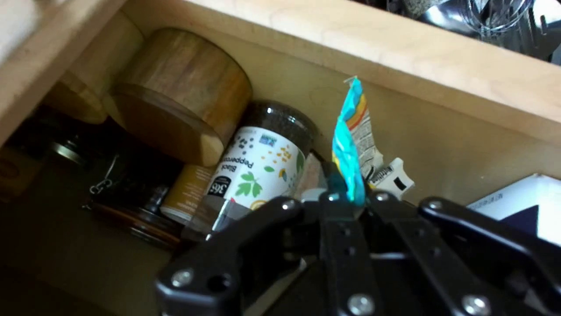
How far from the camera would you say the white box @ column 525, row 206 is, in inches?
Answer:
8.8 in.
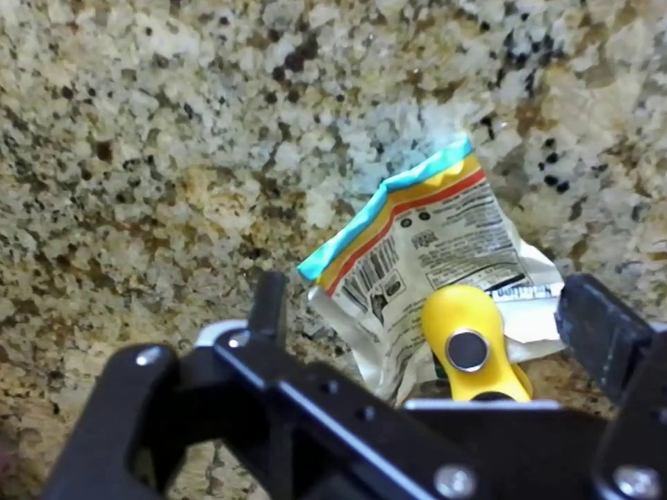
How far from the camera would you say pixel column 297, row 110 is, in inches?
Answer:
8.0 in.
